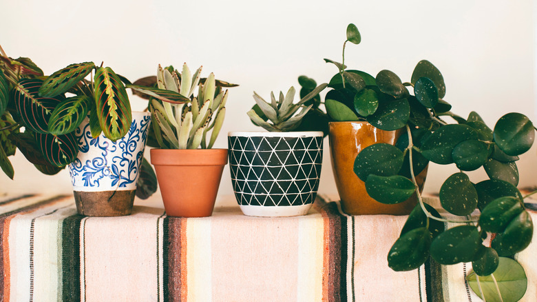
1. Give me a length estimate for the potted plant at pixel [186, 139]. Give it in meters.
0.208 m
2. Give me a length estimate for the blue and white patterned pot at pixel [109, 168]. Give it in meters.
0.157 m
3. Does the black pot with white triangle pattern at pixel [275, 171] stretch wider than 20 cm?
no
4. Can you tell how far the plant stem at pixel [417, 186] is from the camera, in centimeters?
66.7 cm
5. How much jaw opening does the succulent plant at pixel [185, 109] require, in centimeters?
10.8 cm
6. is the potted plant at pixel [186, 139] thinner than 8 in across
yes
